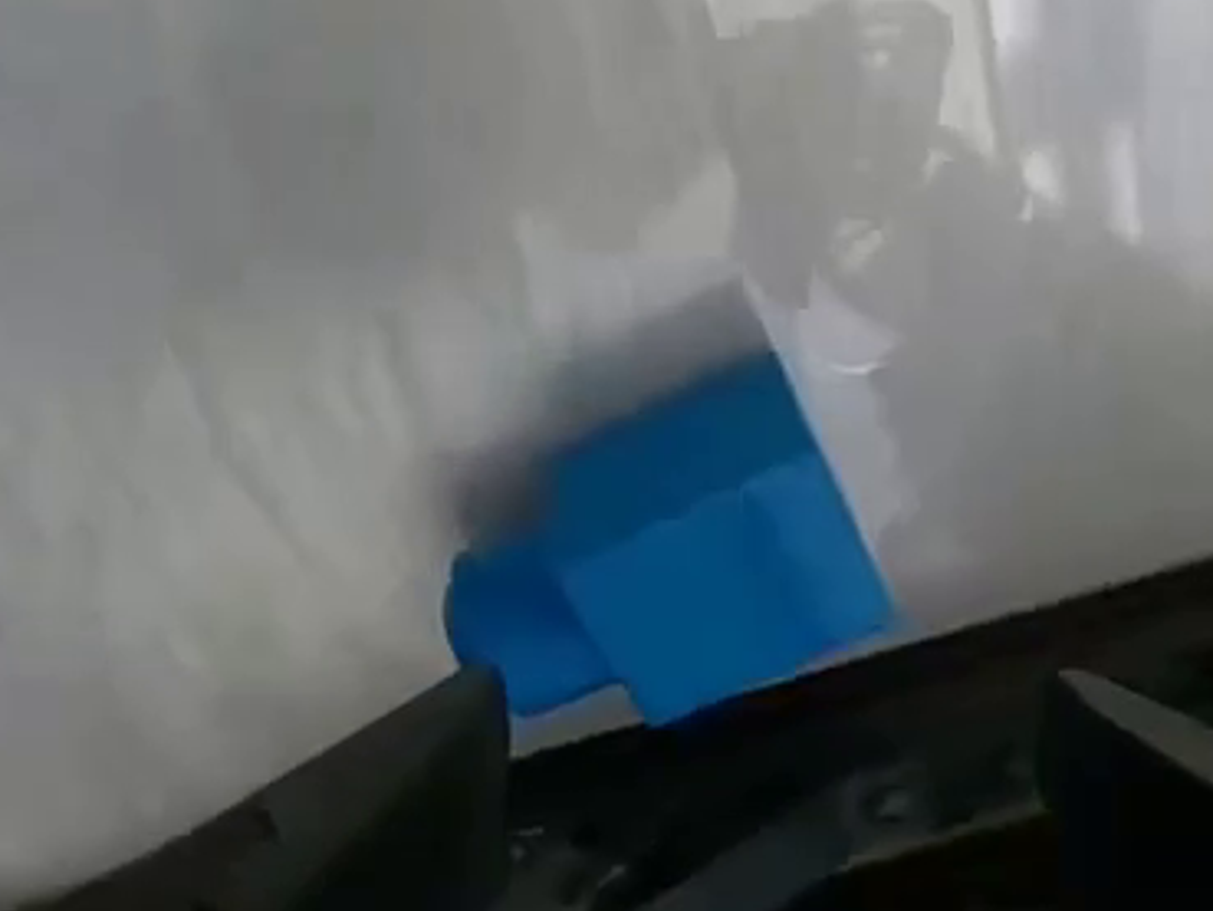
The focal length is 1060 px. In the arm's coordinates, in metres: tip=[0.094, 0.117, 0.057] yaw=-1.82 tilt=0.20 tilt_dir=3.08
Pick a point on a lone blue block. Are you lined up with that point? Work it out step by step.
Lone blue block: pixel (675, 557)
Where the gripper would land: (764, 555)
Error right in the picture: about -0.011 m
Error up in the picture: about 0.000 m
Picture right, in the arm's axes = (cos(yaw), sin(yaw)) = (cos(-1.82), sin(-1.82)) = (-0.247, -0.969)
Picture up, in the arm's axes = (-sin(yaw), cos(yaw)) = (0.969, -0.247)
Move = error right * picture right + error up * picture up = -0.011 * (-0.247, -0.969) + 0.000 * (0.969, -0.247) = (0.003, 0.011) m
Target = tip + move = (0.094, 0.117) + (0.003, 0.011) = (0.097, 0.128) m
Length of the move = sqrt(0.003^2 + 0.011^2) = 0.011 m
Lined up (within 0.02 m)? 0.011 < 0.02, so yes
